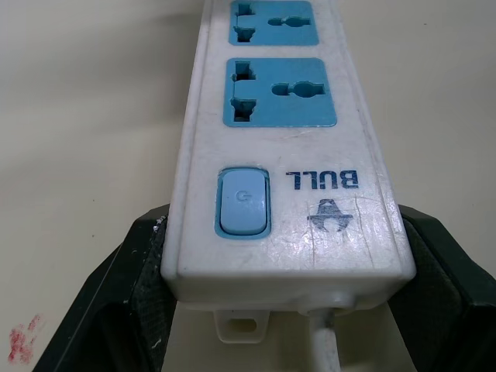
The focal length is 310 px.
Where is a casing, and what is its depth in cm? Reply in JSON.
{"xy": [287, 155], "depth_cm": 8.0}
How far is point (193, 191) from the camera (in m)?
0.075
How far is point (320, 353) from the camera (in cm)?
6.9
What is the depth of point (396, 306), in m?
0.074
